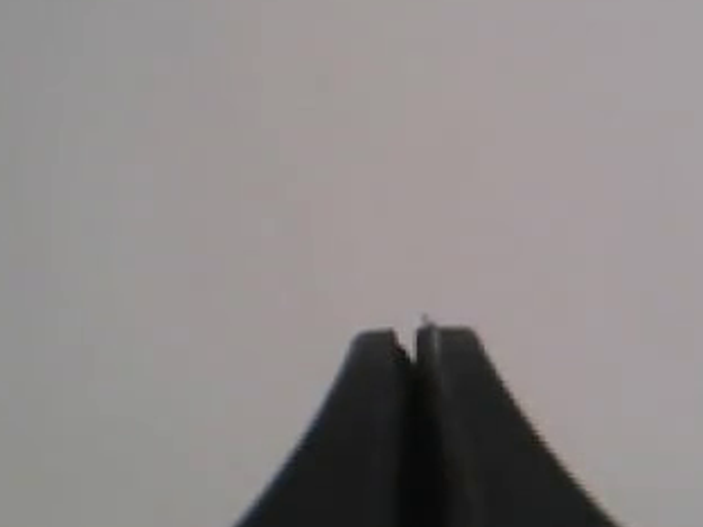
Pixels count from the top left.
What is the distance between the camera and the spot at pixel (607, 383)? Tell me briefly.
661mm or so.

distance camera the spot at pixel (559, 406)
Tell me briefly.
That's 672mm.

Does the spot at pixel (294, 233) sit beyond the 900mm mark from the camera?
no

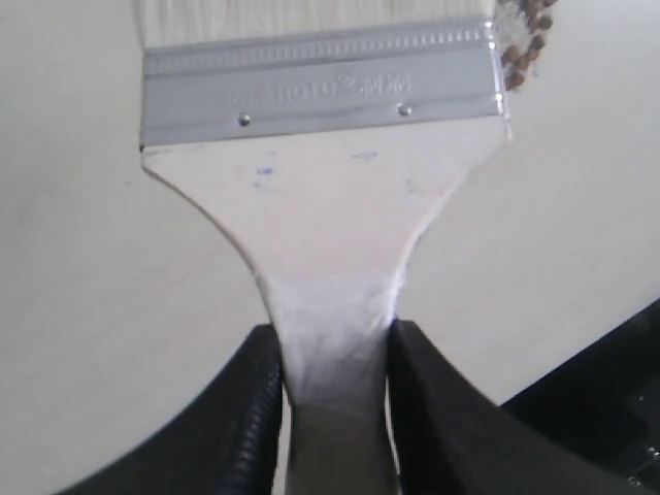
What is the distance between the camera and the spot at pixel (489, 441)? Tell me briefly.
70mm or so.

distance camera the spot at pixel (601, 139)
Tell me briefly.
That's 310mm.

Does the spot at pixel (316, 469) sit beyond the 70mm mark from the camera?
yes

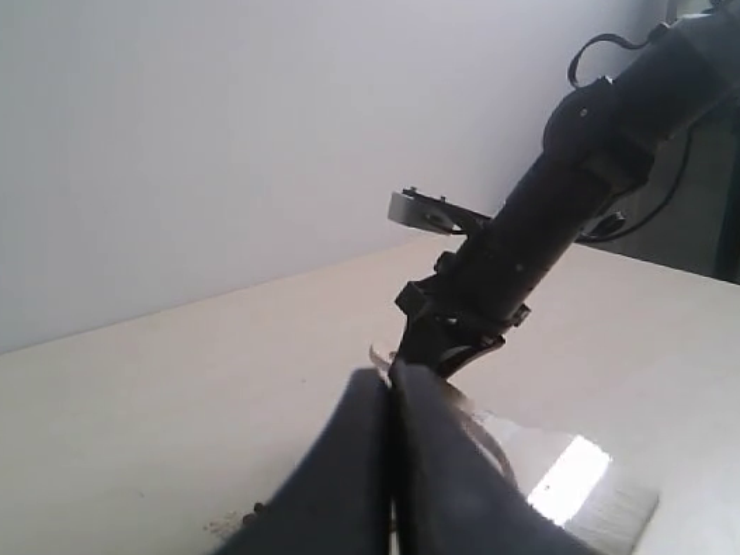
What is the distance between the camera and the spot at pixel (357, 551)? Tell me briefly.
68mm or so.

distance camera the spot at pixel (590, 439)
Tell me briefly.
That's 531mm.

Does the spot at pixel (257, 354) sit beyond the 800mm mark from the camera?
no

